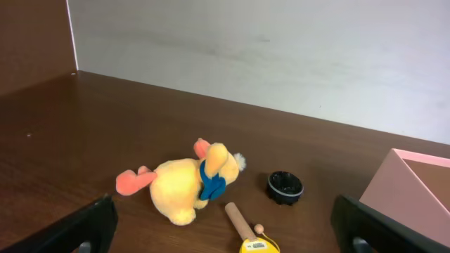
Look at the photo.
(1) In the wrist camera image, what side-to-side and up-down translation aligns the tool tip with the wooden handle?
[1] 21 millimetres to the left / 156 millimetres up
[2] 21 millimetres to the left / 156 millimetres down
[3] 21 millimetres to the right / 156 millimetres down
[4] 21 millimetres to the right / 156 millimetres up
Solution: [3] 21 millimetres to the right / 156 millimetres down
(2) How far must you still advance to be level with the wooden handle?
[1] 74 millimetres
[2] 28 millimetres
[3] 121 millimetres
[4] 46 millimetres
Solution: [3] 121 millimetres
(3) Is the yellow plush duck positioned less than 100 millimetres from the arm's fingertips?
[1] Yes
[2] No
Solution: [2] No
